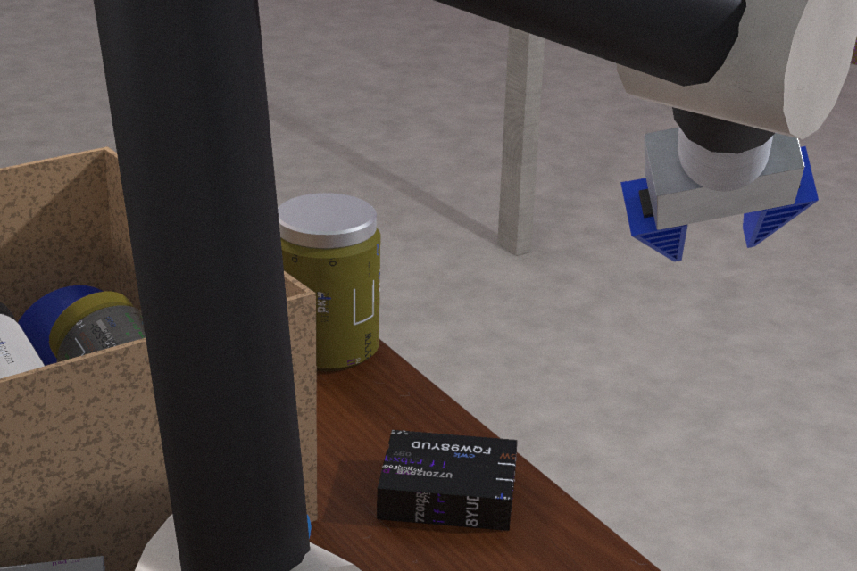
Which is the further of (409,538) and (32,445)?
(409,538)

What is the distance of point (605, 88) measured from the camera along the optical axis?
13.030ft

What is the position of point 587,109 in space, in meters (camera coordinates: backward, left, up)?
(-3.819, -0.409, 0.453)

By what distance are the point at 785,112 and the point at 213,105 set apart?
0.771ft

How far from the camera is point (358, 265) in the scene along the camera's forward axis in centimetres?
114.3

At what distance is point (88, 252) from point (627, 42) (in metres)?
0.687

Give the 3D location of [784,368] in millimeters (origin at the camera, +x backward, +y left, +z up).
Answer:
(-2611, -624, -146)

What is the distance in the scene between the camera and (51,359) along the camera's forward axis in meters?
1.059

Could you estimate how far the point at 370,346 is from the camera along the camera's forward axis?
3.891ft

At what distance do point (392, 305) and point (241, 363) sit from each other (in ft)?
7.385

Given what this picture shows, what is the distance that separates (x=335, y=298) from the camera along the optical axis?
3.759ft

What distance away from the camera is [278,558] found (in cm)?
58.9

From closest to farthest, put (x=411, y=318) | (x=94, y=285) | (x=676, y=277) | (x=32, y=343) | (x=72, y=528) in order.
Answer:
(x=72, y=528), (x=32, y=343), (x=94, y=285), (x=411, y=318), (x=676, y=277)

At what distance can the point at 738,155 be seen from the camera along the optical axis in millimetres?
698

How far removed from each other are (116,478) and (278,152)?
264.0 cm

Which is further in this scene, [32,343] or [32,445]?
[32,343]

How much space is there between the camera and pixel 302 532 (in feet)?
1.968

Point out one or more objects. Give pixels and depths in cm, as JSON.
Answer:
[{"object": "jar", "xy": [336, 271], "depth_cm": 113.6}]
